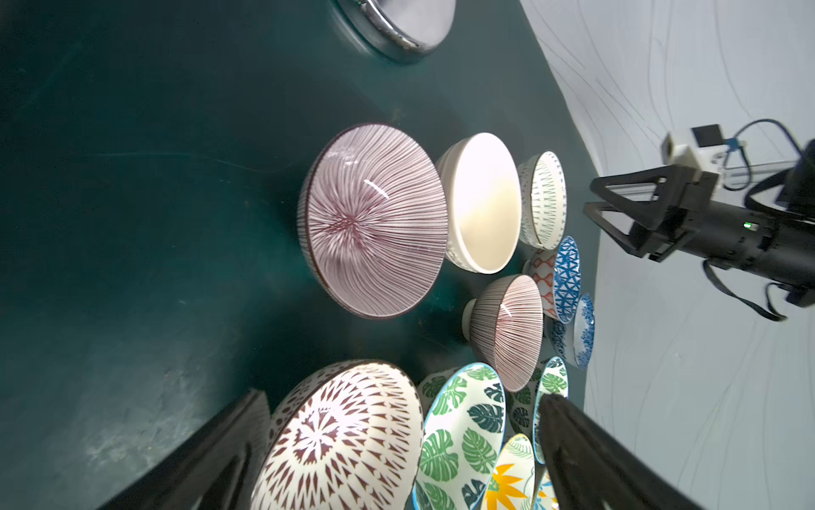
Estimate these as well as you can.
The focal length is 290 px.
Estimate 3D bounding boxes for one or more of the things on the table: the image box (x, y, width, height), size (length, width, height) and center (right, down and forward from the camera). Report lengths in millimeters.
- brown starburst patterned bowl: [298, 124, 150, 194]; [107, 106, 52]; [-27, -22, 197] mm

